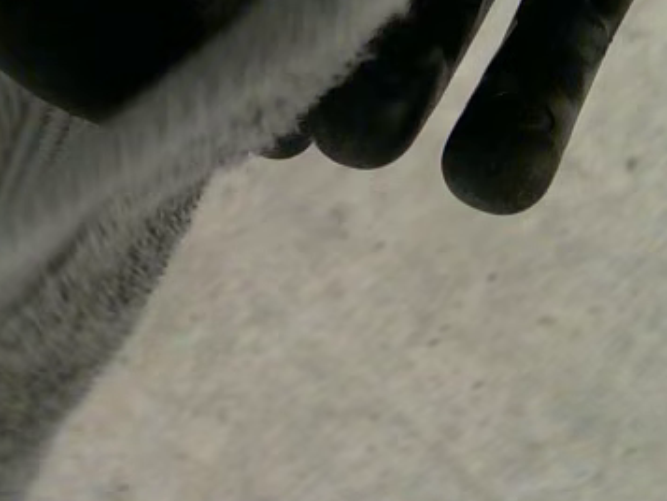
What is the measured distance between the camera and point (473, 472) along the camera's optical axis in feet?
2.128

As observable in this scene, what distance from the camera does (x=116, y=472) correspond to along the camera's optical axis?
2.243 feet

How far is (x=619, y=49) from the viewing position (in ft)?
2.133

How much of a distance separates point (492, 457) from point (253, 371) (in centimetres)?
21.9

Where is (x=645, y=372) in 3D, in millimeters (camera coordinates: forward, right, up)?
(636, 257, -101)

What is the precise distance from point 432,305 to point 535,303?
0.283 ft

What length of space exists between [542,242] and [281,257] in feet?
0.751

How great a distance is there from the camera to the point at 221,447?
2.209ft

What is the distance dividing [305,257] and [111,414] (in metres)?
0.237

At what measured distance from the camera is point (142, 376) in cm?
68.5

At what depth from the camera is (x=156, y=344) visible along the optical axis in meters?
0.685

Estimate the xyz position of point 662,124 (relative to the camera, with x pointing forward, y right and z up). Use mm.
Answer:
(643, 278, 108)

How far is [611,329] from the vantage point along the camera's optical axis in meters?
0.641

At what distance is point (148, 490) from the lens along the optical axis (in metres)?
0.679

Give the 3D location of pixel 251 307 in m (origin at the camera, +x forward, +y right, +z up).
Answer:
(0.676, -0.076, -0.052)

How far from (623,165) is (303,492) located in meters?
0.397

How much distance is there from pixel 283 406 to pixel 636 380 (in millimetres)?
299

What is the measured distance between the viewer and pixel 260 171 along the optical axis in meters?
0.681
